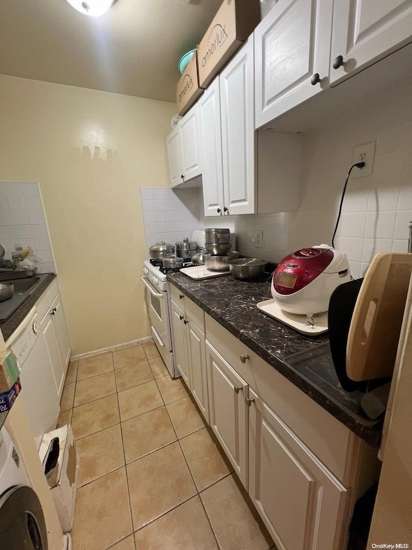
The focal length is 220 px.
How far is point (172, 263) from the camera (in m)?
1.790
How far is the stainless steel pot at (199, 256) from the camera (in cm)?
183.5
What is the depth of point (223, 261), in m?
1.569
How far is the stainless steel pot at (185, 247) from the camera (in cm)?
219.5
